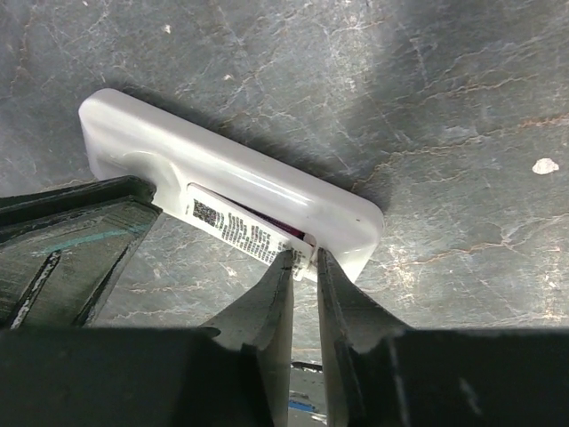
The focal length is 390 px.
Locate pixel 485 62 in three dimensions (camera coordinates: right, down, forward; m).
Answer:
(0.058, -0.043, 0.106)

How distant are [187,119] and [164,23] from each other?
3.7 cm

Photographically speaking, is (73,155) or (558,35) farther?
(73,155)

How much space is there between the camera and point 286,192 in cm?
14.5

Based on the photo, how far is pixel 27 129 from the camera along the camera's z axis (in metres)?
0.21

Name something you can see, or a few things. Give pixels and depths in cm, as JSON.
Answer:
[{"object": "labelled battery cover", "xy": [240, 229], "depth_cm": 15.5}]

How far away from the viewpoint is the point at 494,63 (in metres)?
0.10

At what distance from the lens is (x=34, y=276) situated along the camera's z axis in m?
0.15

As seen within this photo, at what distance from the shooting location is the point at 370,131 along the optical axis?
13.4 centimetres

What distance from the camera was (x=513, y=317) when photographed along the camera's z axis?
0.17 m

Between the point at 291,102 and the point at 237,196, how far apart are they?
4.1cm

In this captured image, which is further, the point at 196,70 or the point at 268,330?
the point at 196,70

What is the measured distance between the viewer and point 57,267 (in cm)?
14.8

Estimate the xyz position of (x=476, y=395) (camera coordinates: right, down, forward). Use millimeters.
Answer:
(15, 14, 29)

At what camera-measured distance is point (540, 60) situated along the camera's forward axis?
10.0 centimetres

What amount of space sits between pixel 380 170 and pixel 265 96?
1.98 inches

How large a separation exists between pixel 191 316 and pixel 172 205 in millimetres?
141

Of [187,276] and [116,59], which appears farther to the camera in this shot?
[187,276]
